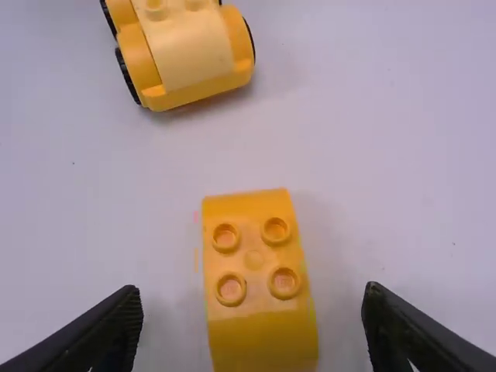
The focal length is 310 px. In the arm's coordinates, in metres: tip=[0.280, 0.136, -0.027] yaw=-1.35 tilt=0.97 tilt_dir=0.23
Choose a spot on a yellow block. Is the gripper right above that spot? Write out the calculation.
Yellow block: pixel (260, 311)
Where the gripper would land: (251, 301)
Gap right in the picture: about 0.003 m
Gap up in the picture: about -0.005 m
Picture right, in the arm's axes = (cos(yaw), sin(yaw)) = (cos(-1.35), sin(-1.35)) = (0.219, -0.976)
Picture up, in the arm's axes = (-sin(yaw), cos(yaw)) = (0.976, 0.219)
Move = gap right * picture right + gap up * picture up = 0.003 * (0.219, -0.976) + (-0.005) * (0.976, 0.219) = (-0.004, -0.004) m
Target = tip + move = (0.280, 0.136) + (-0.004, -0.004) = (0.276, 0.132) m
Distance to move = sqrt((-0.004)^2 + (-0.004)^2) = 0.006 m
Lined up (within 0.02 m)? 0.006 < 0.02, so yes
